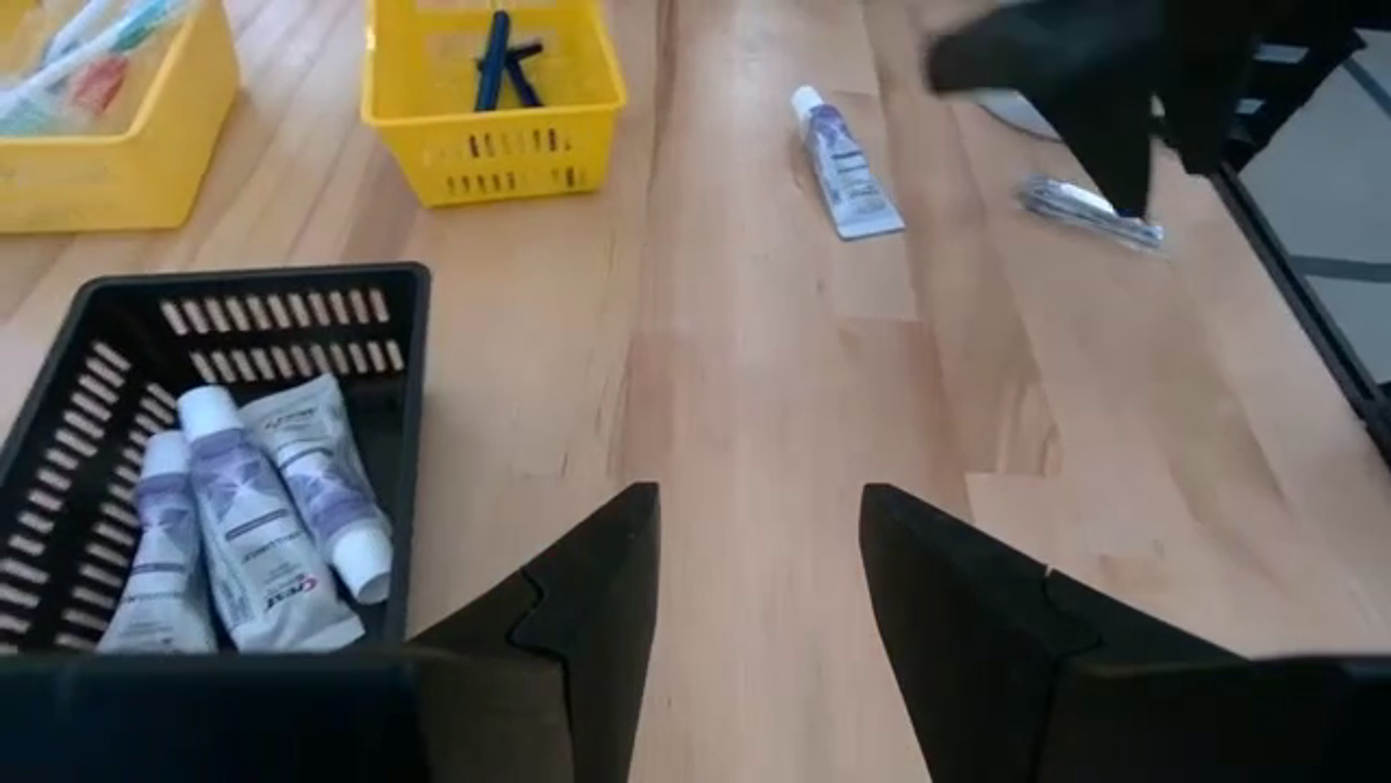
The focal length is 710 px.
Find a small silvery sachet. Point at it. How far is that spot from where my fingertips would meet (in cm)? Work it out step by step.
Where the fingertips would meet: pixel (766, 521), depth ≈ 11.0 cm
Small silvery sachet: pixel (1081, 207), depth ≈ 38.0 cm
Ahead = object depth − fingertip depth = 38.0 − 11.0 = 27.0 cm
Right of the fingertips ≈ 19.7 cm
Down from the fingertips ≈ -12.2 cm
Distance = √(ahead² + right² + down²) = √(27.0² + 19.7² + (-12.2)²) = 35.6 cm
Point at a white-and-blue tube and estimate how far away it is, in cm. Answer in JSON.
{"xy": [844, 168], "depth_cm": 37.1}
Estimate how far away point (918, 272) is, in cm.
34.9
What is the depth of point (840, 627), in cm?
24.3
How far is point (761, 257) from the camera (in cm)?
34.6
